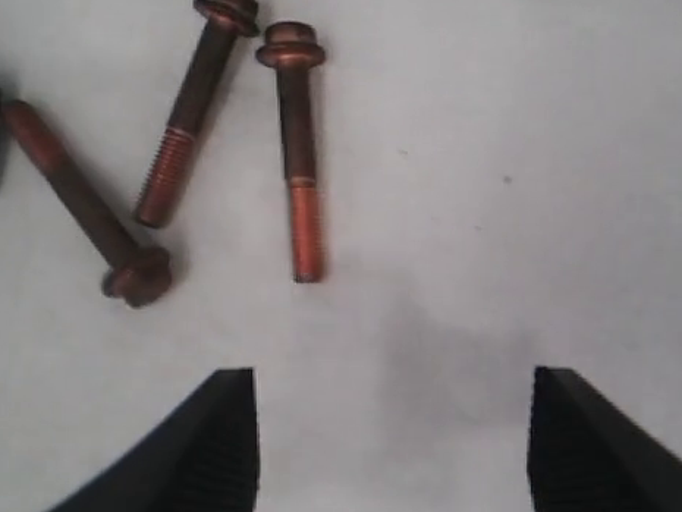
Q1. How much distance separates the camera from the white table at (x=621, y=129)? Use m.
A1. 0.203 meters.

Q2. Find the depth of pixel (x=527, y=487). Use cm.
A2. 19.5 centimeters.

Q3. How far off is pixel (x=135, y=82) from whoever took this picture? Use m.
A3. 0.221 meters.

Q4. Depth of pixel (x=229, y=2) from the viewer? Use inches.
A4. 8.3 inches.

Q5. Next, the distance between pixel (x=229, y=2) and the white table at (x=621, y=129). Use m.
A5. 0.119 meters.

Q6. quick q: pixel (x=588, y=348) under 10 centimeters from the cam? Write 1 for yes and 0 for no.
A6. 0

